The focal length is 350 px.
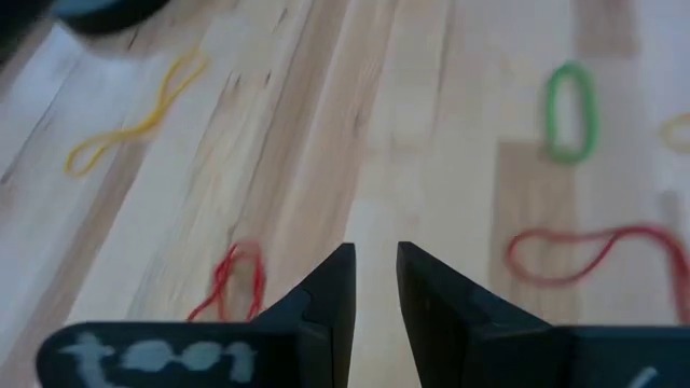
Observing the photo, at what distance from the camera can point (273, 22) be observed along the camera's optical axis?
320 millimetres

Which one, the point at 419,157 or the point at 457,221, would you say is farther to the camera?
the point at 419,157

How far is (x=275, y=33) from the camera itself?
1.025 feet

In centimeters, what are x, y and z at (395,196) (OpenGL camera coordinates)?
(3.1, 0.1, -22.9)

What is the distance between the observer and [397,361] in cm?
19.0

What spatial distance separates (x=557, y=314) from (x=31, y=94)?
47.5cm

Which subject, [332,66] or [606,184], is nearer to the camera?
[606,184]

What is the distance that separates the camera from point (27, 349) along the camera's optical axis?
0.230 meters

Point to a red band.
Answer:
(232, 279)

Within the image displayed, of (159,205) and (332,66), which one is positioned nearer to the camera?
(159,205)

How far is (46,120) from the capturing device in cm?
31.8

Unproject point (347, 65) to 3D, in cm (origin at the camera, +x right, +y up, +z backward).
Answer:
(0.0, 10.8, -28.3)

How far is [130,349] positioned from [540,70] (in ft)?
0.948

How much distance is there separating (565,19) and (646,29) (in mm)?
53

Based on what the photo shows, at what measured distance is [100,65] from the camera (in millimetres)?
337

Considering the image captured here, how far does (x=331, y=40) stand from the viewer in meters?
0.297

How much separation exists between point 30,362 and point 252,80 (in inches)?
9.92

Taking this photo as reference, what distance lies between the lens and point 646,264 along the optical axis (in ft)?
0.617
